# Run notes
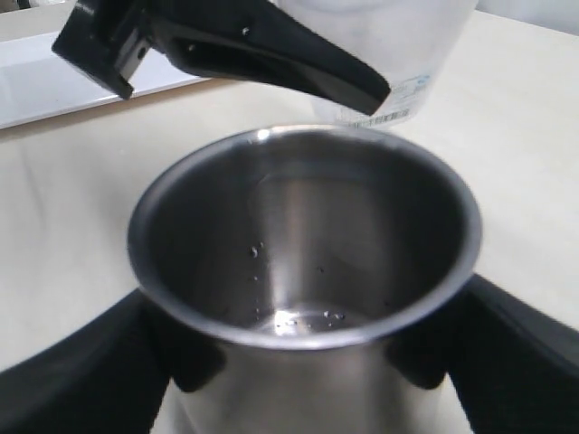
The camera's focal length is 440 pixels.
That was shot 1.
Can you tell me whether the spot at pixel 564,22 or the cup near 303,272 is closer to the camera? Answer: cup near 303,272
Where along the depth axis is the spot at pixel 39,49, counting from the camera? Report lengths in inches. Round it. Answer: 17
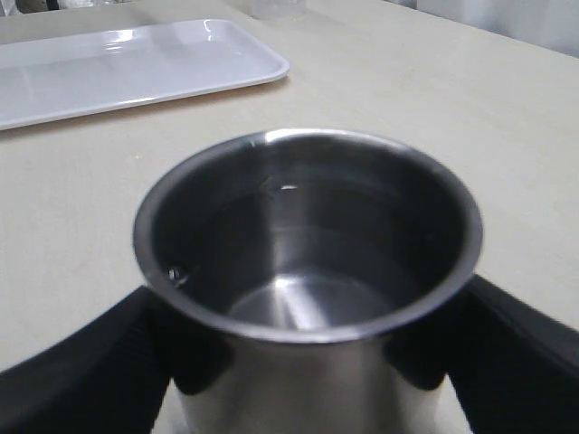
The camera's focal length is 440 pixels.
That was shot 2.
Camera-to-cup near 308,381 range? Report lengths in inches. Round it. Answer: 3
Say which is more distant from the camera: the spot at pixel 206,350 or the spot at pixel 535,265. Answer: spot at pixel 535,265
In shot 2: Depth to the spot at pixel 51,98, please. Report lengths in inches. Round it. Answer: 14
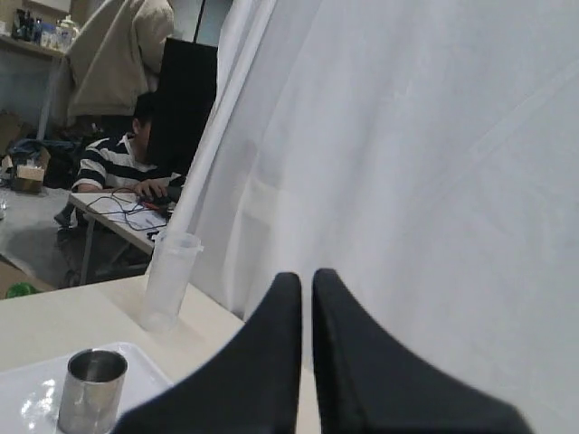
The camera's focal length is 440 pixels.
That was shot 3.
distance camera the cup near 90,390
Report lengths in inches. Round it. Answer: 21
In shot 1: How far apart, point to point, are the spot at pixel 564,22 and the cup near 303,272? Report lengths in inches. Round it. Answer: 17
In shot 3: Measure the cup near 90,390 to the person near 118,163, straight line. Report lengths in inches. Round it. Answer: 59
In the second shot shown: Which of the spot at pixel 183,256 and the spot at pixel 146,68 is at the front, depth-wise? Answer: spot at pixel 183,256
